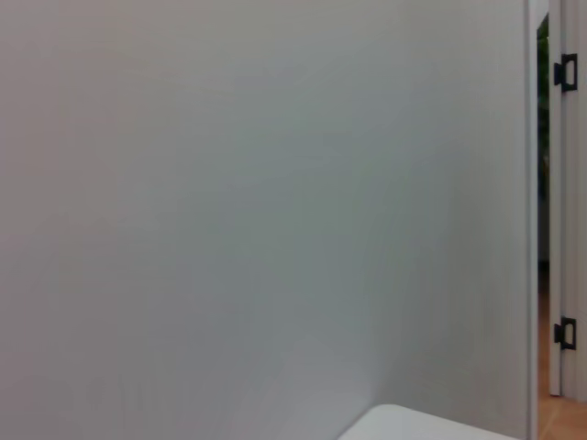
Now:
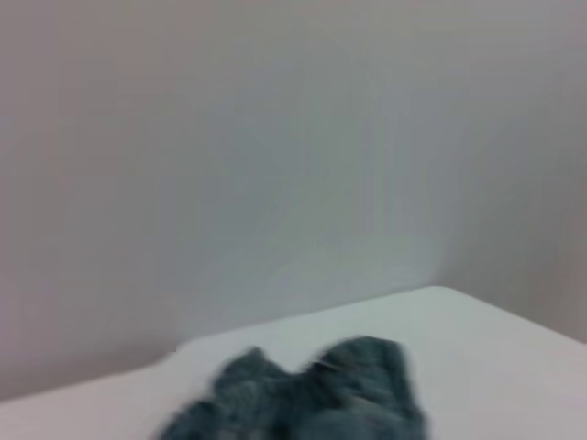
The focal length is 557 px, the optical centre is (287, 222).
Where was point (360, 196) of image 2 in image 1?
[294, 381]
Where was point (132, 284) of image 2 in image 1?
out of view
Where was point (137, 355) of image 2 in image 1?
out of view
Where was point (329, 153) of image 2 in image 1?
[254, 364]
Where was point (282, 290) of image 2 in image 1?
out of view
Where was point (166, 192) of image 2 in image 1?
out of view
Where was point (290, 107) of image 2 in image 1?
[206, 350]
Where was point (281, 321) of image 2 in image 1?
out of view
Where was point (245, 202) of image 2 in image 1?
out of view
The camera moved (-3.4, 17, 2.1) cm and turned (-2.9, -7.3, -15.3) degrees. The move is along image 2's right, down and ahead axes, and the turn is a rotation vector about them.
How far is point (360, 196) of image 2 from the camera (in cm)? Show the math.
Match in image 1: (294, 381)
Lens distortion: small
Corrected for the turn = (294, 381) rotated by (2.9, 7.3, 15.3) degrees = (326, 358)
Parallax in y = 358 - 196 = 162 px
Pixels from centre = 358 - 222 = 136 px
Depth = (focal length × move down - pixels from centre × move ahead) / parallax = (557 × 17 - 136 × 2.1) / 162 = (9469 - 285.6) / 162 = 9183.4 / 162 = 56.7 cm
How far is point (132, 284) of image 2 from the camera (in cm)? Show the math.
Match in image 1: out of view, so can't triangulate
Estimated depth ≈ 43.5 cm
